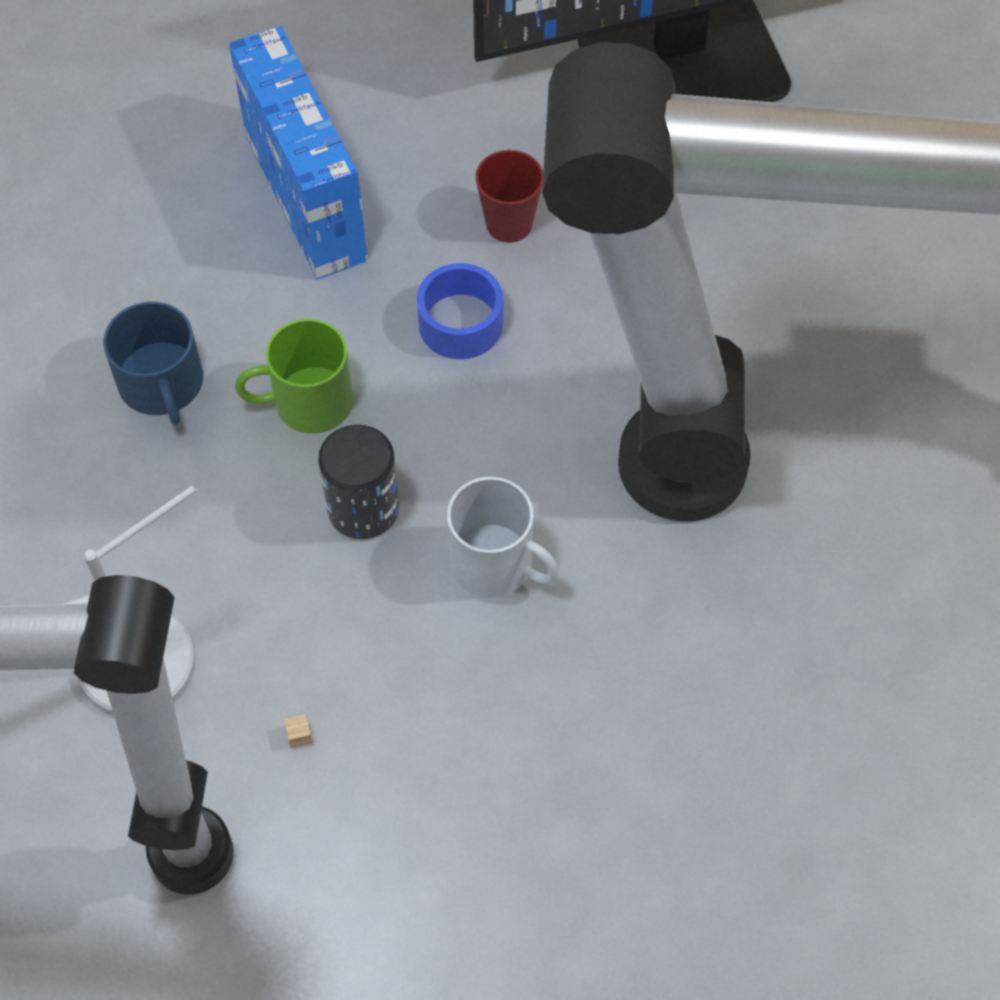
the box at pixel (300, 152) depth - 1.91m
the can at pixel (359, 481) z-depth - 1.78m
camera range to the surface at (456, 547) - 1.78m
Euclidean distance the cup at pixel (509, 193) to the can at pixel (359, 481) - 0.45m
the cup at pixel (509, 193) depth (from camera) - 2.05m
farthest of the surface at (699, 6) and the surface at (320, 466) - the surface at (699, 6)
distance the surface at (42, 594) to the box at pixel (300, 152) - 0.52m
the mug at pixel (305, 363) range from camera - 1.96m
